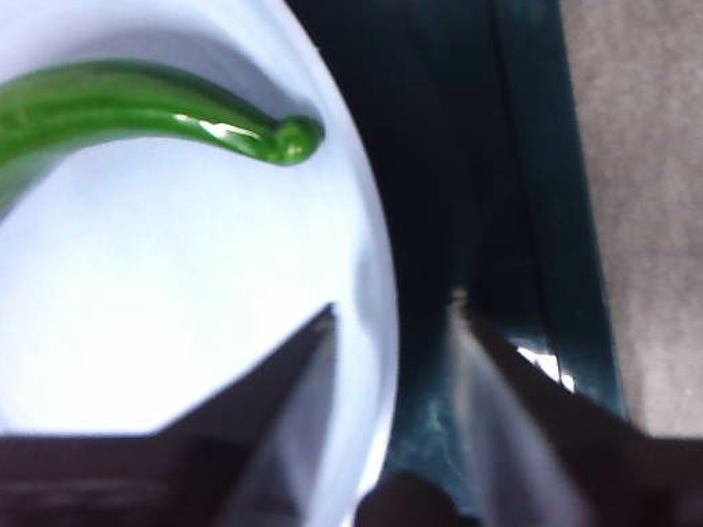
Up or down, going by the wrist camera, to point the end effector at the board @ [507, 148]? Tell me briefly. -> Direction: up.
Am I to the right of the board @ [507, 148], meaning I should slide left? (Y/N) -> N.
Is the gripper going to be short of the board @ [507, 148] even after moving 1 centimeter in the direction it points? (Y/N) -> Y.
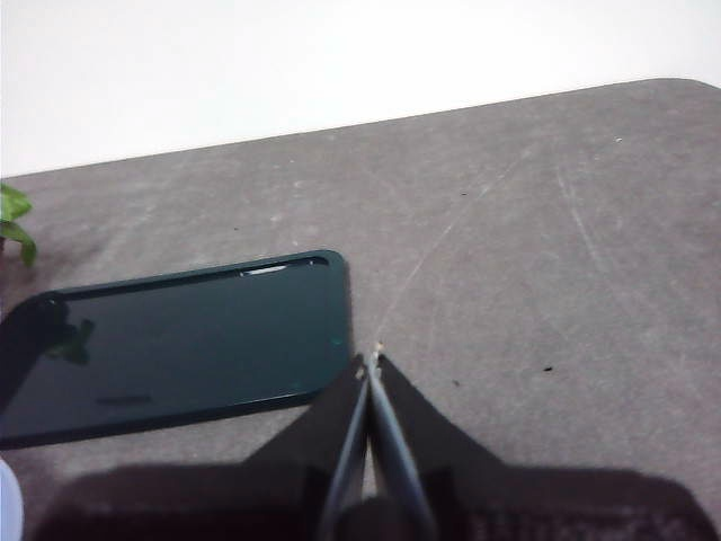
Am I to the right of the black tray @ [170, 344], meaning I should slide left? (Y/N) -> Y.
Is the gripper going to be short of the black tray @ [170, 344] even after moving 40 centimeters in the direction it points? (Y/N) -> N.
